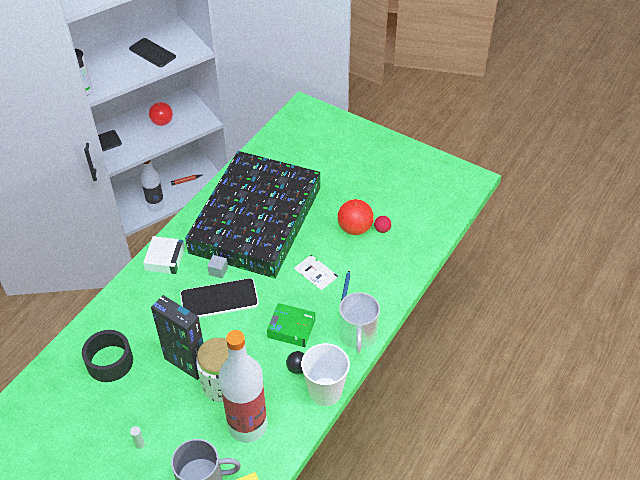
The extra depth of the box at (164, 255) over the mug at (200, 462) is 0.29 m.
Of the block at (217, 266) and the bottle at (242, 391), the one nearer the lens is the bottle.
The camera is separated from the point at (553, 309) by 2.69 m.
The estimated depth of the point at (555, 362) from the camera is 2.56 m.
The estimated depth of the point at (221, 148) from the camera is 2.92 m.
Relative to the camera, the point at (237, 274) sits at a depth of 1.89 m.
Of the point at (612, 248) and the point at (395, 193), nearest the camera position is the point at (395, 193).
